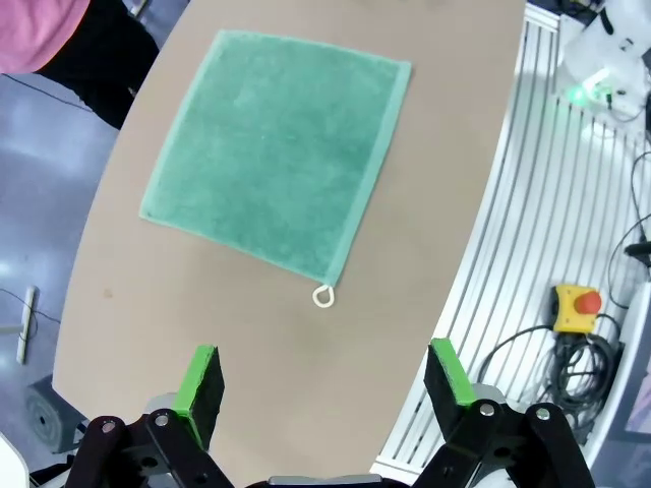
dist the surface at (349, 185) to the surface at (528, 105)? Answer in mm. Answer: 420 mm.
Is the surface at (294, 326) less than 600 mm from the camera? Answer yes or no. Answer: Yes.
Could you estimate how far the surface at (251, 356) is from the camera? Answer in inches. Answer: 19.9 in.
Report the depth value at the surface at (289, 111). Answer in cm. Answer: 51.8 cm.
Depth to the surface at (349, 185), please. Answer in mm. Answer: 499 mm.
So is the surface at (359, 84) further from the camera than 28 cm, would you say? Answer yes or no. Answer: Yes.
